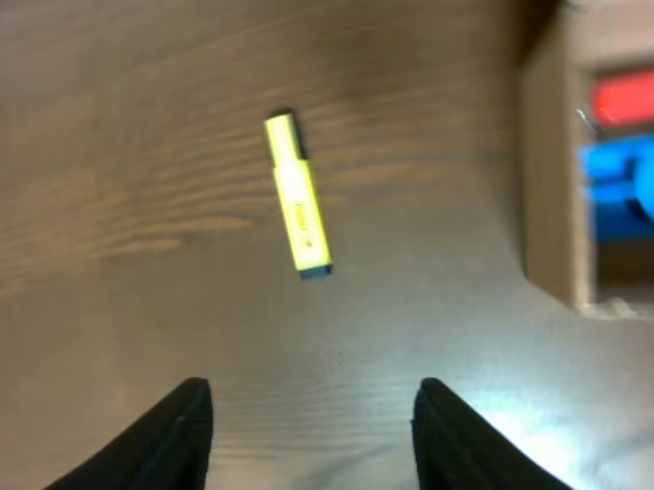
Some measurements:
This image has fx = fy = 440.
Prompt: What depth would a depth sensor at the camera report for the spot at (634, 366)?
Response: It's about 28.9 centimeters away.

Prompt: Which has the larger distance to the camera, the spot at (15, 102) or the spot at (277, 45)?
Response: Probably the spot at (15, 102).

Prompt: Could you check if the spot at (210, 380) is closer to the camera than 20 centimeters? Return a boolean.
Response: false

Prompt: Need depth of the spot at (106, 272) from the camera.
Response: Maybe 36.2 centimeters.

